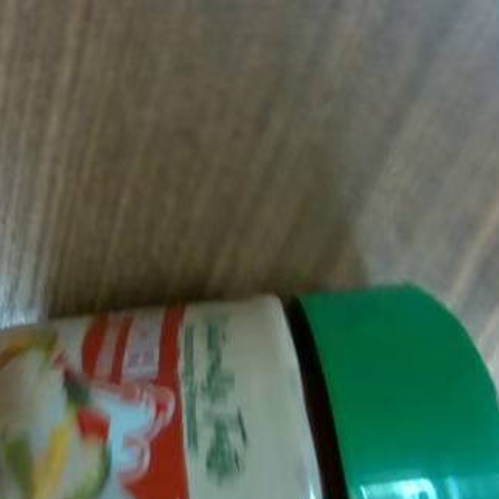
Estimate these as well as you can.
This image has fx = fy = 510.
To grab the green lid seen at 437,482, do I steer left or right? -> Right
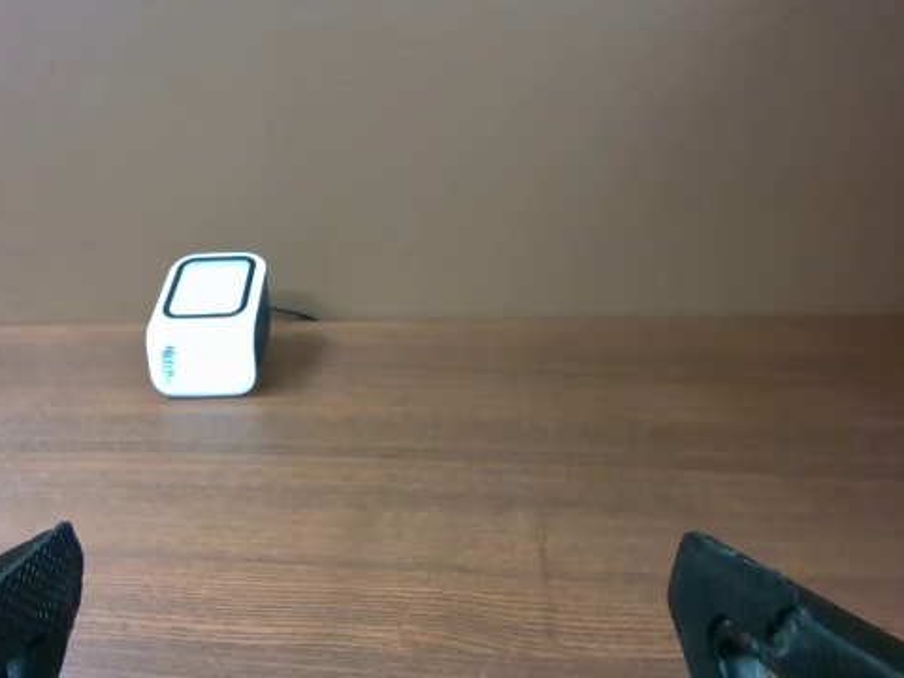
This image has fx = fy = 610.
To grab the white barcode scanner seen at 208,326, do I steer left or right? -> Left
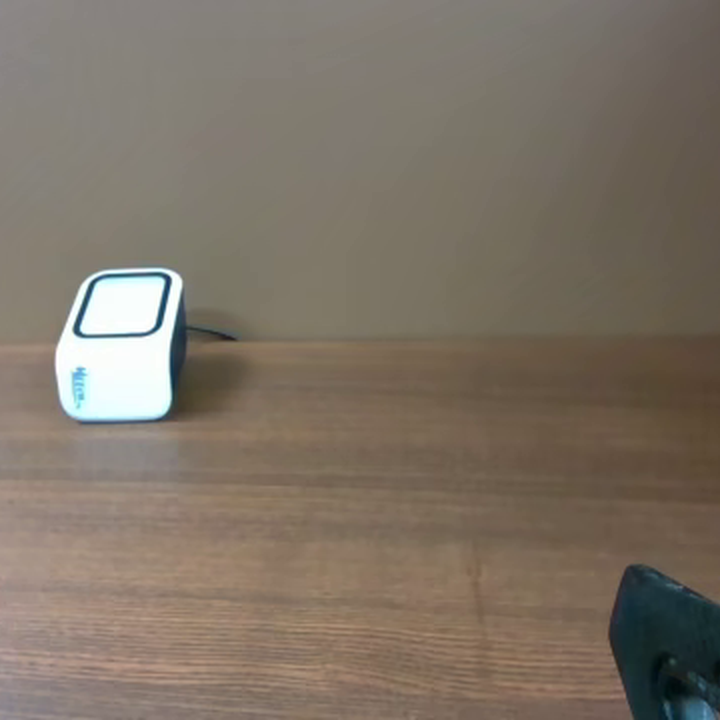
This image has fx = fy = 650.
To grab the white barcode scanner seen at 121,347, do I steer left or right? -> Left
